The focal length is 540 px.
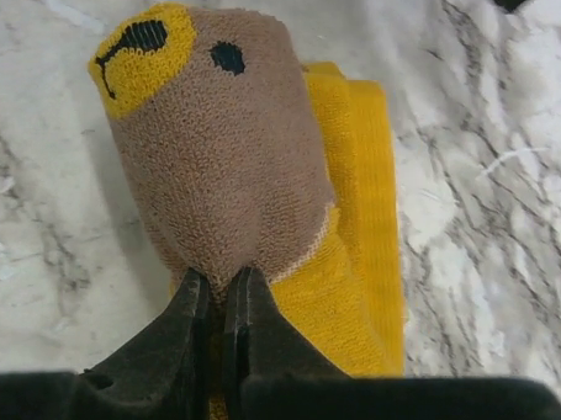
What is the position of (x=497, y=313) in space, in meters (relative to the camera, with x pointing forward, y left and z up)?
(0.238, -0.094, -0.045)

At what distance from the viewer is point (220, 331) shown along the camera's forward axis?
112 mm

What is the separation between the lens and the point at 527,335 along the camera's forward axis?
0.241 m

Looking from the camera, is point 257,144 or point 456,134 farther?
point 456,134

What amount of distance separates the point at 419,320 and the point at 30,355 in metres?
0.154

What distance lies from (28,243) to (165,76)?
0.098m

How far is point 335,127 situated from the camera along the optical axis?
17.3cm

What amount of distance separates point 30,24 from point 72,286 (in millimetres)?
102

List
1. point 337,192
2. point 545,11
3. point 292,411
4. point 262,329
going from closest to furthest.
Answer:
1. point 292,411
2. point 262,329
3. point 337,192
4. point 545,11

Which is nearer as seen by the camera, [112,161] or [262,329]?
[262,329]

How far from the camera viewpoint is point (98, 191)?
20.0 cm

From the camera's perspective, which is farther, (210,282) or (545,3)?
(545,3)

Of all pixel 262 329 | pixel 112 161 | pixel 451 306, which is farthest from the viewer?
pixel 451 306

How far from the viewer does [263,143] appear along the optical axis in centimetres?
13.9

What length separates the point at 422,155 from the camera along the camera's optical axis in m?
0.237

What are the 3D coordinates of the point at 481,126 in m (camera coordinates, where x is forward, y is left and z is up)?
(0.247, -0.090, 0.038)

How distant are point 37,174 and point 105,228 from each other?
0.105 feet

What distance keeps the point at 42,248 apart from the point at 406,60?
17.1 cm

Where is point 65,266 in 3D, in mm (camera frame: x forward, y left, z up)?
(194, 80, -21)

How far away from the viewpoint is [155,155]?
0.133m

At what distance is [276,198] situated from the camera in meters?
0.140

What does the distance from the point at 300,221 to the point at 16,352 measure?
0.390 feet

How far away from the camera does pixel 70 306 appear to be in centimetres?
19.3
